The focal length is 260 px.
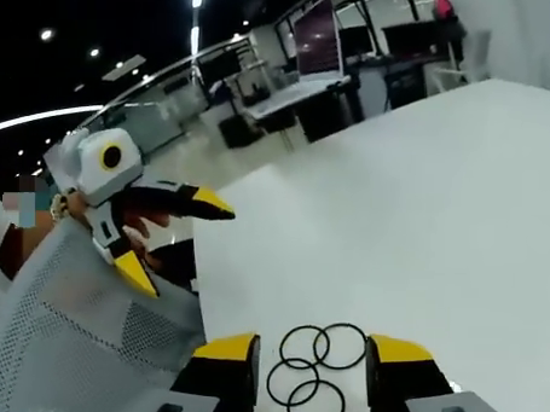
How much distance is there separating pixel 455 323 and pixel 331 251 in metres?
0.15

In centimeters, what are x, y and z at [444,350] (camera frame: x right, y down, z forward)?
(12.1, 10.9, 13.6)

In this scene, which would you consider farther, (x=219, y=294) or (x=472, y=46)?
(x=472, y=46)

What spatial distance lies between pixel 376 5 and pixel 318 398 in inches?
170.16

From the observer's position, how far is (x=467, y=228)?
21.5 cm

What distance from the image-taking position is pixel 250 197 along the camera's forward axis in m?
0.46

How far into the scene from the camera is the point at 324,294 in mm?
231

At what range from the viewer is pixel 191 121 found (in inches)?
197.17

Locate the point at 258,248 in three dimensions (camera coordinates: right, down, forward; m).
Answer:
(-0.023, 0.055, 0.332)

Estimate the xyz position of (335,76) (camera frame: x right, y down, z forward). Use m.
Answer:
(0.144, -0.332, 0.581)

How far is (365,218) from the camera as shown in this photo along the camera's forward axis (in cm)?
29.8

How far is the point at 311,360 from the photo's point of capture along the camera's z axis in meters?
0.18

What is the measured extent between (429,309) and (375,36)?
13.940ft

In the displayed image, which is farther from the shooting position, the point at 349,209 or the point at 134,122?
the point at 134,122

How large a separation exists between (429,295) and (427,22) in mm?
3062

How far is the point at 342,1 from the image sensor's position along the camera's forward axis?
319.9 centimetres

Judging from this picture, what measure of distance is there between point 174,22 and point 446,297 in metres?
4.69

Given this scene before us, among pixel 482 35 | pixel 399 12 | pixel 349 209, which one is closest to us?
pixel 349 209

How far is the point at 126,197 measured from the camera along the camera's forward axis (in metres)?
0.26

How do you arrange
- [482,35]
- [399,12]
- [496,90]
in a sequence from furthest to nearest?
[399,12] → [482,35] → [496,90]

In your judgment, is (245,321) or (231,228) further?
(231,228)

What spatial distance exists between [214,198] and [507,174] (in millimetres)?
383

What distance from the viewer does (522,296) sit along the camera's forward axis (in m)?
0.13
